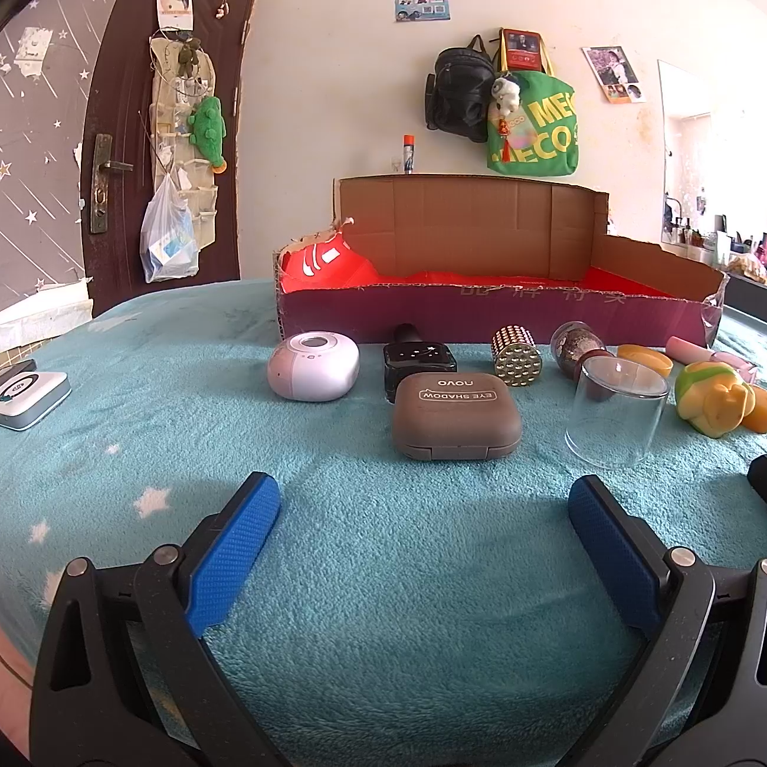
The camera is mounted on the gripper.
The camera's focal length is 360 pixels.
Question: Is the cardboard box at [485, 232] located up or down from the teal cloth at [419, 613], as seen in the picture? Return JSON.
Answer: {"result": "up"}

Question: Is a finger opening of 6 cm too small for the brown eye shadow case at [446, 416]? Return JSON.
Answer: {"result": false}

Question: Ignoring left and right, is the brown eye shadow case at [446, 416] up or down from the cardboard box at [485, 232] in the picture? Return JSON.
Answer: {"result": "down"}

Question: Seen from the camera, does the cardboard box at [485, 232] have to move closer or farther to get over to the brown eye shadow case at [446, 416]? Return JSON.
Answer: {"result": "closer"}

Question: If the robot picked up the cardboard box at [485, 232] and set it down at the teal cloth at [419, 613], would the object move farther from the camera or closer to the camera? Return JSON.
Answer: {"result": "closer"}

